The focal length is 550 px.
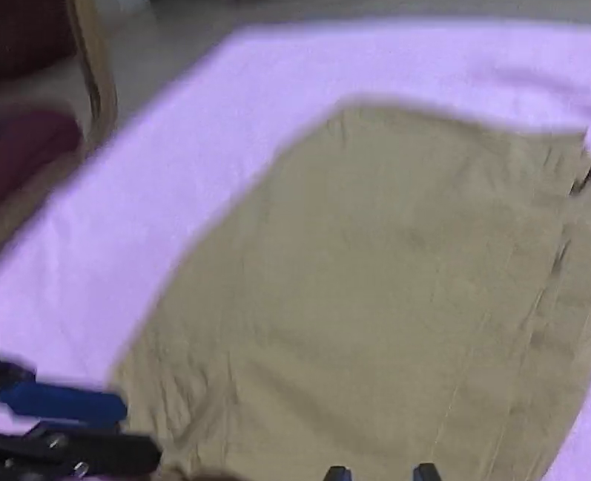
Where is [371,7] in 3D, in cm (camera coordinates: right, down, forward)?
(24.9, -88.9, 193.0)

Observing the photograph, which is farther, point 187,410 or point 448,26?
point 448,26

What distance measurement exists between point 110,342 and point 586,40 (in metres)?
0.472

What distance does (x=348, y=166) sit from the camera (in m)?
0.301

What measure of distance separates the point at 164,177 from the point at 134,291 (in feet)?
0.447

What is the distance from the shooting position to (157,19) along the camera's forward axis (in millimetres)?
2925

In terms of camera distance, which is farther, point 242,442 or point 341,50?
point 341,50

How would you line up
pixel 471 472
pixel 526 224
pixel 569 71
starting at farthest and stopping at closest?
pixel 569 71 → pixel 526 224 → pixel 471 472

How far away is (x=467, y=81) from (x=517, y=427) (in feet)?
1.113

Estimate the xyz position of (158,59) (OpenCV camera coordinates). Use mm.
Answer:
(-598, -786, 2220)

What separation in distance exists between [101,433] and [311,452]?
0.071 m

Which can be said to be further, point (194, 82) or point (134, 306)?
point (194, 82)

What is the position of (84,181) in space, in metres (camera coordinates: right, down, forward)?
(-0.204, -0.063, 0.505)

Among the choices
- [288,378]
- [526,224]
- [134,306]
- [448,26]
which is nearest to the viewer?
[288,378]

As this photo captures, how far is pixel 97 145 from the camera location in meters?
0.571

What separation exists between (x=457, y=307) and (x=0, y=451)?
0.536 feet

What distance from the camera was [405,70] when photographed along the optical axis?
472 millimetres

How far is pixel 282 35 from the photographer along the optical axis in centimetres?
65.0

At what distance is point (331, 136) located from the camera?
0.333 m

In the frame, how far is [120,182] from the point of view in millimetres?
474

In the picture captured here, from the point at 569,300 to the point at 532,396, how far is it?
0.051 meters

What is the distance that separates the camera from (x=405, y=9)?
1825mm

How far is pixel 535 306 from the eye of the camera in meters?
0.202
